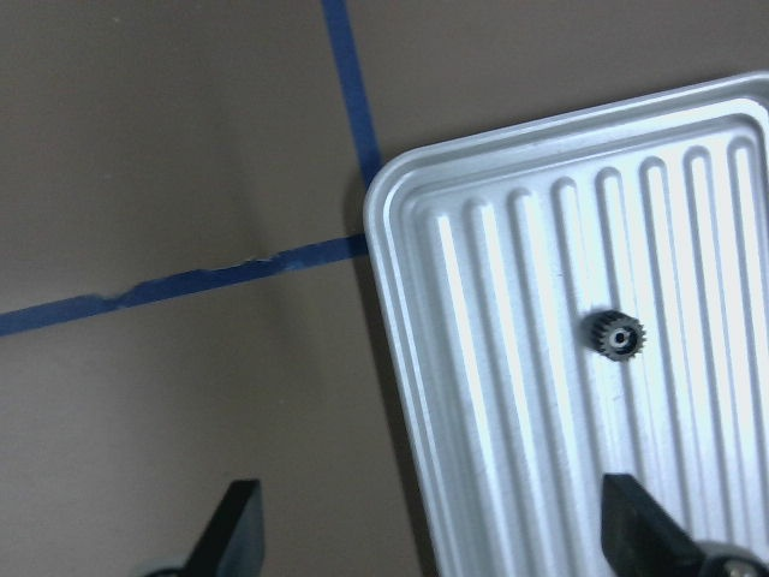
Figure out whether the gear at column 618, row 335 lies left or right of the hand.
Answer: right
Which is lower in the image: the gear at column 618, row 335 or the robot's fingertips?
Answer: the robot's fingertips
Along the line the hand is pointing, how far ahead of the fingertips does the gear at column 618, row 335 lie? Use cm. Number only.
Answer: 10.1
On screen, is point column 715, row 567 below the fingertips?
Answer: yes
